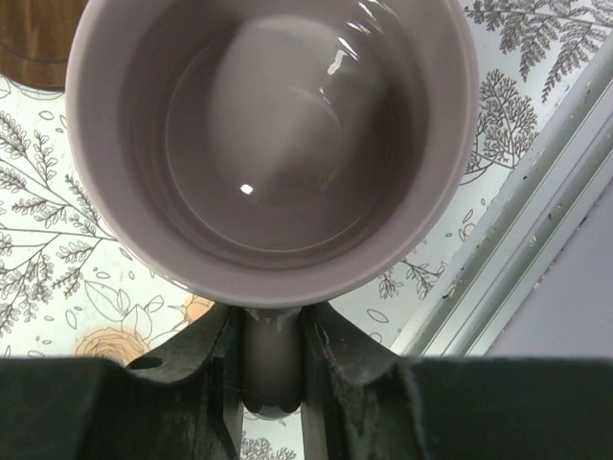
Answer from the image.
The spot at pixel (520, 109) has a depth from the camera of 18.9 cm.
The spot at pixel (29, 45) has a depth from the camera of 16.9 cm.
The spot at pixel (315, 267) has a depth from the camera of 10.5 cm.
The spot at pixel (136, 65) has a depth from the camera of 10.6 cm.
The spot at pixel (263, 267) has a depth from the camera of 10.9 cm.
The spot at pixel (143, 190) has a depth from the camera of 10.8 cm.
